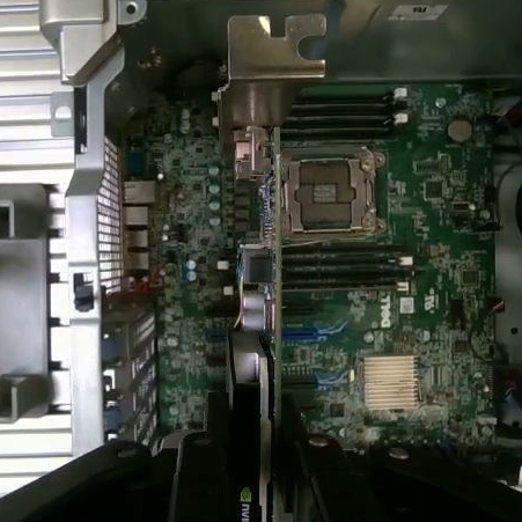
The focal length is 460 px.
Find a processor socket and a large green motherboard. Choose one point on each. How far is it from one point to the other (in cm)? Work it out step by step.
Processor socket: at (329, 192), depth ≈ 37.8 cm
Large green motherboard: at (391, 364), depth ≈ 37.9 cm
Offset across the image ≈ 15.1 cm
Depth offset = 37.9 - 37.8 = 0.1 cm
Straight-line distance = √(offset across the image² + depth offset²) = √(15.1² + 0.1²) = 15.1 cm
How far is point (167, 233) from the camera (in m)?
0.379
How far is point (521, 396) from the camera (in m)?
0.378
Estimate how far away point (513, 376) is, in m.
0.381
